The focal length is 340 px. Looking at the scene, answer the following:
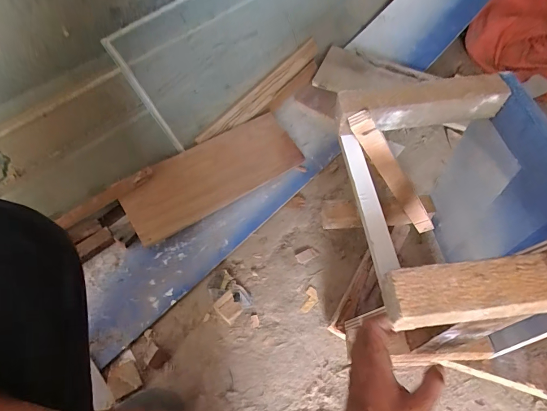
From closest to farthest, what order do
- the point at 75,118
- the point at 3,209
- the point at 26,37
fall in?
the point at 3,209 < the point at 26,37 < the point at 75,118

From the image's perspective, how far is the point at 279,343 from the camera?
1.882ft

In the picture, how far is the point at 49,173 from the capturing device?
62.8cm

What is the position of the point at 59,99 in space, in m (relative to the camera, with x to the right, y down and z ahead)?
(-0.393, -0.195, 0.627)

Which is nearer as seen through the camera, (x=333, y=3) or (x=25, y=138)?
(x=25, y=138)

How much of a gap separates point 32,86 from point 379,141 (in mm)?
593

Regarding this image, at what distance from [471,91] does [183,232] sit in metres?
0.521

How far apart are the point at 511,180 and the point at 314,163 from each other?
418mm

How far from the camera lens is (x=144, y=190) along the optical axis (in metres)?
0.665

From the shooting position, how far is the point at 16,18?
525 millimetres

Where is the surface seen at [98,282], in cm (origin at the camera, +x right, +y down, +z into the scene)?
(-31.8, 13.9, 62.2)

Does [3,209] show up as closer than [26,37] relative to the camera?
Yes

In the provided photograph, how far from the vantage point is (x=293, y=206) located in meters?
0.724

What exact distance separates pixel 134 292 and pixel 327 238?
375mm

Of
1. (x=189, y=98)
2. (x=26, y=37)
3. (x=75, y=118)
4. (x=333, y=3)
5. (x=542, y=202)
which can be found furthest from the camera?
(x=333, y=3)

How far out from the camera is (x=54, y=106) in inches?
24.59

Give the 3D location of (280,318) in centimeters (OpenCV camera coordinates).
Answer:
(1.3, 19.8, 59.8)

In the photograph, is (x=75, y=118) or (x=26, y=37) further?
(x=75, y=118)

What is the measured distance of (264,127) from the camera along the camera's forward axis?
763 mm

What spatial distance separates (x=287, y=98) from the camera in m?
0.877

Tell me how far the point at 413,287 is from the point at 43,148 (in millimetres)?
642

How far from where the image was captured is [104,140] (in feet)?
2.232

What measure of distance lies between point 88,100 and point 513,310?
0.721 metres
